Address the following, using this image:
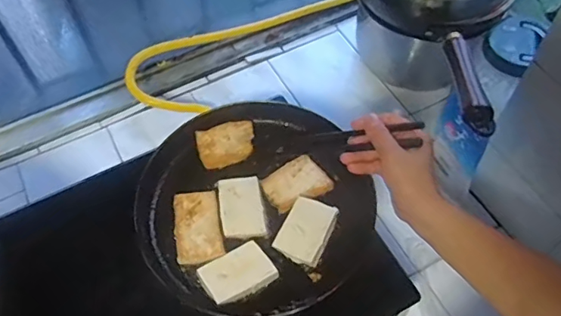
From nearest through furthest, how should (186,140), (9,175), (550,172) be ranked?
(550,172), (186,140), (9,175)

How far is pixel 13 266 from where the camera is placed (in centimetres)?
59.6

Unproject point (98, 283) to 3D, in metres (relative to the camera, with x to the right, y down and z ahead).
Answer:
(-0.217, 0.149, 0.614)

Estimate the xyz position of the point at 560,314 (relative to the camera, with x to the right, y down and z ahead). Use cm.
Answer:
(23.9, 13.4, 44.0)

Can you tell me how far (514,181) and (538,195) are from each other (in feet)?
0.113

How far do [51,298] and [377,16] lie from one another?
0.571 meters

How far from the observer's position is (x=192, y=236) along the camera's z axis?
61.4 cm

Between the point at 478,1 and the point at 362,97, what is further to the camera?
the point at 362,97

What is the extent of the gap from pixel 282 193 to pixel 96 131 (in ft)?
1.218

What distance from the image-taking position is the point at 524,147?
621mm

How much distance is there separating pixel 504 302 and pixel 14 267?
528 millimetres

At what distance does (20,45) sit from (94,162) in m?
0.206

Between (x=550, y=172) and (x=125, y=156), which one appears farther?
(x=125, y=156)

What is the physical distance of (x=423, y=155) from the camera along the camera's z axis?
51.6cm

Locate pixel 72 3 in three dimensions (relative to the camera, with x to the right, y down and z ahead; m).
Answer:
(-0.317, -0.236, 0.785)

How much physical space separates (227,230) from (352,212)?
0.158 meters

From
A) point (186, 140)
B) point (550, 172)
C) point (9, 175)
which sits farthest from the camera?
point (9, 175)

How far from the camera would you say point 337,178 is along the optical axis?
65.7cm

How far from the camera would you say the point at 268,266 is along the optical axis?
600 millimetres

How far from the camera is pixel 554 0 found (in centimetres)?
82.1

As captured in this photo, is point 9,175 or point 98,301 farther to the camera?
point 9,175

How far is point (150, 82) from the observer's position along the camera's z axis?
867 millimetres

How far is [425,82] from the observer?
0.830 metres
